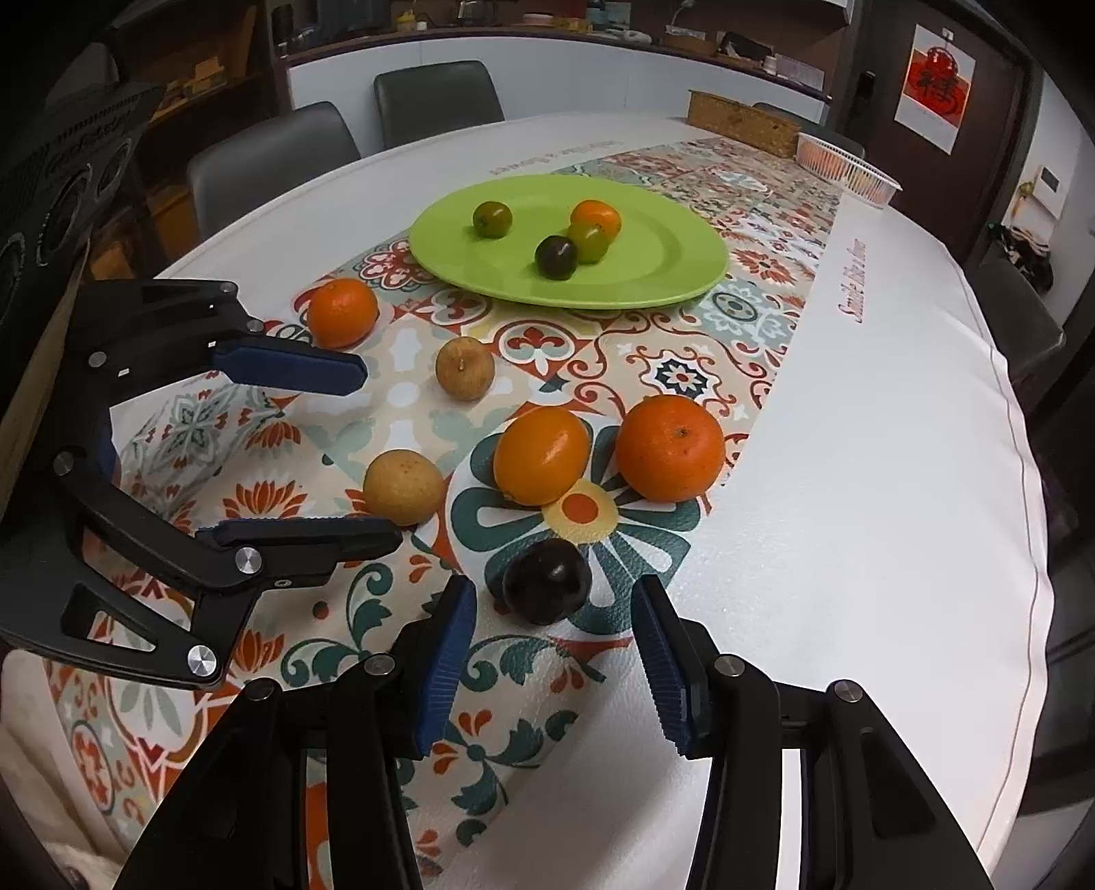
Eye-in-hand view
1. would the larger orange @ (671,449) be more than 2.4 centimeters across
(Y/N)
Y
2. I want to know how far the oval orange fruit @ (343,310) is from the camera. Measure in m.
~0.185 meters
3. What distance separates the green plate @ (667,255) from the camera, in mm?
~260 millimeters
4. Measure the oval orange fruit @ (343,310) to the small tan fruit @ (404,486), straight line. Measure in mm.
~114 millimeters
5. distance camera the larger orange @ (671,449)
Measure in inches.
~5.5 inches
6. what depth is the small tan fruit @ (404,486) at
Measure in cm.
~13.7 centimeters
